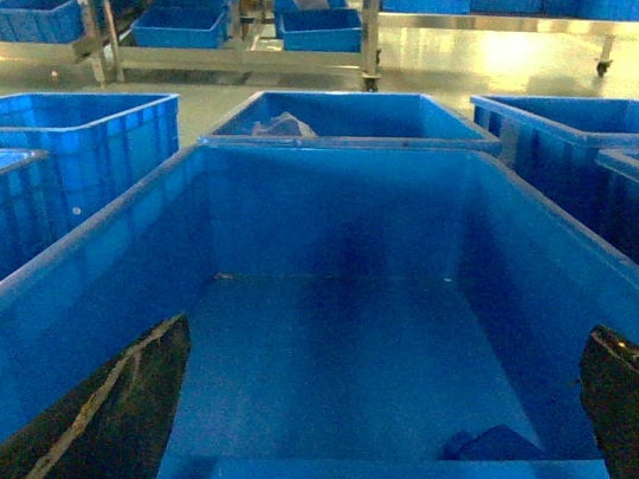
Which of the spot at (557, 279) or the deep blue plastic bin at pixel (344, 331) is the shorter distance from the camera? The spot at (557, 279).
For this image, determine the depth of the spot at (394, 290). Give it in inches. Approx. 20.8 in.
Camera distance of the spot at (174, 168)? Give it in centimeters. Approx. 43.6 cm.
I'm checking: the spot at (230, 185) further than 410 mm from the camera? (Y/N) Y.
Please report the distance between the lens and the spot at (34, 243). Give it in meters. Approx. 0.476 m.
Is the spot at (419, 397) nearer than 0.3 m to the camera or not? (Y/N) N.
